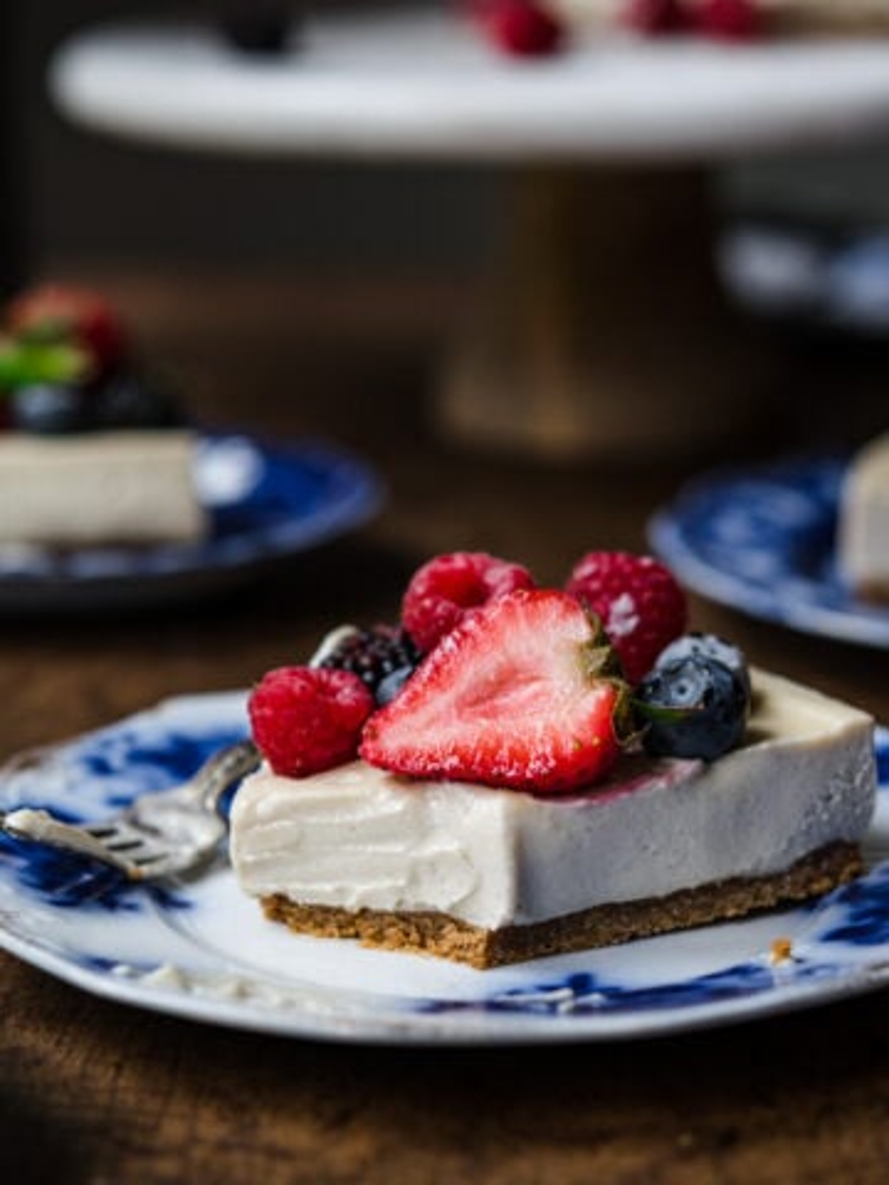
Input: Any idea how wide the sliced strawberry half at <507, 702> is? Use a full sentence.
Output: From the image, the width of the sliced strawberry half at <507, 702> is estimated at 2.7 cm.
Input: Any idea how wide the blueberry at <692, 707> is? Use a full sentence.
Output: From the image, the width of the blueberry at <692, 707> is estimated at 1.5 cm.
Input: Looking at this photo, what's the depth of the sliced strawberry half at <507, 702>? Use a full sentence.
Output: The photo places the sliced strawberry half at <507, 702> at a depth of 55.0 cm.
